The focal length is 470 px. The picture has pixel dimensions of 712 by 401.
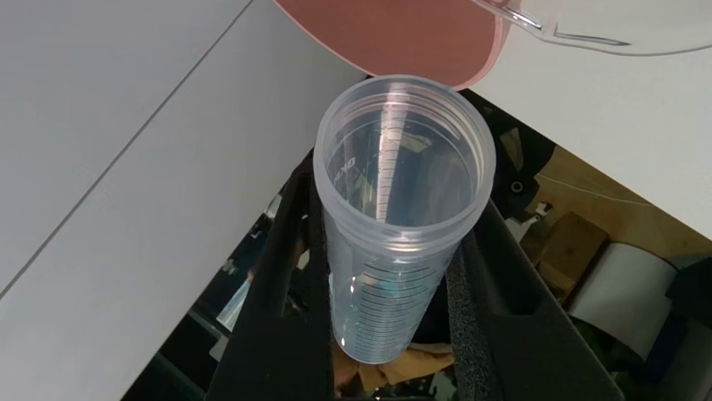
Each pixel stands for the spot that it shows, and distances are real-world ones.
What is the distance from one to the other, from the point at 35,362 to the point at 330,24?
1.348 ft

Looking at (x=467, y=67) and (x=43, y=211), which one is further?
(x=43, y=211)

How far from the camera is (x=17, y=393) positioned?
426 millimetres

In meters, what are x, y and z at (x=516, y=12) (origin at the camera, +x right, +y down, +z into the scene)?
(0.037, -0.044, 0.108)

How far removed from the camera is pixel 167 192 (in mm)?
455

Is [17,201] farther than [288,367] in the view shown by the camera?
Yes

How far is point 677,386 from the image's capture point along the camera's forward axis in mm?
2208

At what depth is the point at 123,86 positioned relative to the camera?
0.322 metres

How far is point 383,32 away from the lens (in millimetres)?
250

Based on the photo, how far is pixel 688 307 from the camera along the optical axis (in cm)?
210.0

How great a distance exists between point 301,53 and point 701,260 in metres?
2.244

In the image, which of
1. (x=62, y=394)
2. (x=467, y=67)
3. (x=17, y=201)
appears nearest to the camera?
(x=467, y=67)

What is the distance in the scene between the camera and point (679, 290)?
2087 millimetres

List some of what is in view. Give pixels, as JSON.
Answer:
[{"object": "test tube", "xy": [392, 277]}]

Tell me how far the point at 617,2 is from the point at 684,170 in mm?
131

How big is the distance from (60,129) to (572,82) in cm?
32.7

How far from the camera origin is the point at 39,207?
323 millimetres

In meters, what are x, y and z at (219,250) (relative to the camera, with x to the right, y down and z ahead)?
(-0.196, 0.071, 0.671)
